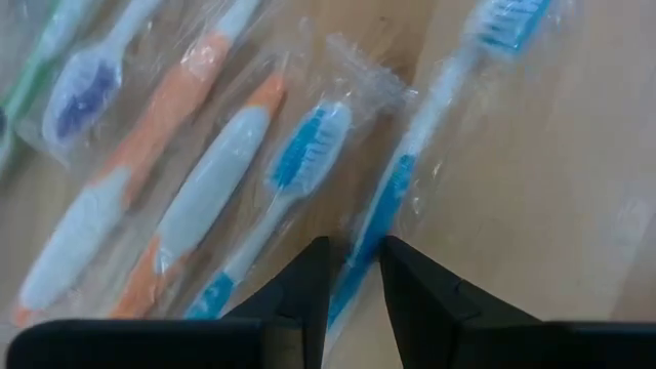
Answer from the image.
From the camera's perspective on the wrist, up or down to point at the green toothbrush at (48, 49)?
Up.
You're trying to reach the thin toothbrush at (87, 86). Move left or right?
Left.
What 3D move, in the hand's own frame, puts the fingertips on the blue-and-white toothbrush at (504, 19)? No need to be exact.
Right by 4 cm; up by 7 cm; forward by 1 cm.
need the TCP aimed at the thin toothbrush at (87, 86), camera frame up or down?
Up.
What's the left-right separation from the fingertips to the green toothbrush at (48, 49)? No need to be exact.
Left by 10 cm.
